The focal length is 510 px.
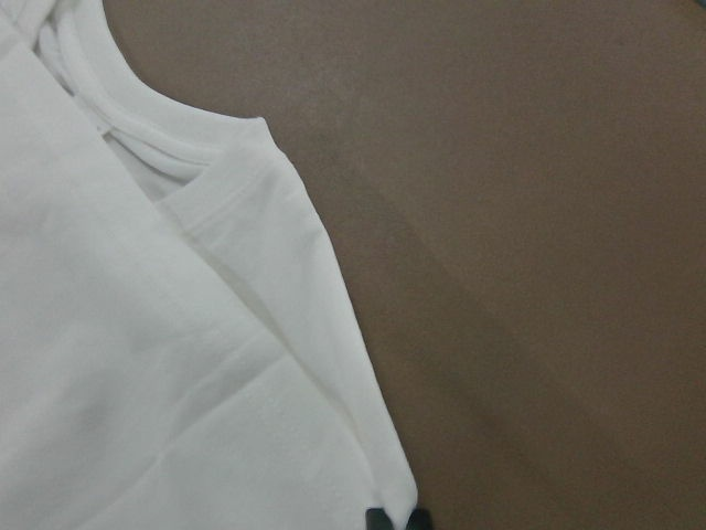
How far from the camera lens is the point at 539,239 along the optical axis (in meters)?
0.216

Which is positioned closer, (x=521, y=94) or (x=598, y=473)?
(x=598, y=473)

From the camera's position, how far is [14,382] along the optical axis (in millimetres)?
217

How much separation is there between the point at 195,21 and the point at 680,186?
9.94 inches

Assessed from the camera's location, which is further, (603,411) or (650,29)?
(650,29)

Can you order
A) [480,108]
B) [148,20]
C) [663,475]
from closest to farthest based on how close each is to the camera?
[663,475] → [480,108] → [148,20]

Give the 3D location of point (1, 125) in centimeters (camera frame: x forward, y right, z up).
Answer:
(25.9, -18.0, 7.1)

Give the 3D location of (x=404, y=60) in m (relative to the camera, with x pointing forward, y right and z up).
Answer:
(0.252, 0.025, 0.100)

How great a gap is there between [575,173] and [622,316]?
0.064 meters

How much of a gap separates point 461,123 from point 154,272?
0.152m

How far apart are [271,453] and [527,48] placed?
0.215 metres

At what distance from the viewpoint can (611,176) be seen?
22.1 centimetres

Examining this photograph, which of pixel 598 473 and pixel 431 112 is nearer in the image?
pixel 598 473

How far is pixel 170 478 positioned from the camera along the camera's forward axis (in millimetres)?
187

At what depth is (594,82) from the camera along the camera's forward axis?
0.236m

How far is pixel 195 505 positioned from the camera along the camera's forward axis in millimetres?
185

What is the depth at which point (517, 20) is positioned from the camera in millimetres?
251

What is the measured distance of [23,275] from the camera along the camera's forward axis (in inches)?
9.29

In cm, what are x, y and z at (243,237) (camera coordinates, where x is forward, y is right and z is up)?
(22.5, -4.9, 1.1)

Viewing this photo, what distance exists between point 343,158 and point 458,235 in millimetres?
65

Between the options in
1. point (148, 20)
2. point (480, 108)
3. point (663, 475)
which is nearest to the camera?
point (663, 475)

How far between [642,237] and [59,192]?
262 mm

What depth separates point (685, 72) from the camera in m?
0.232
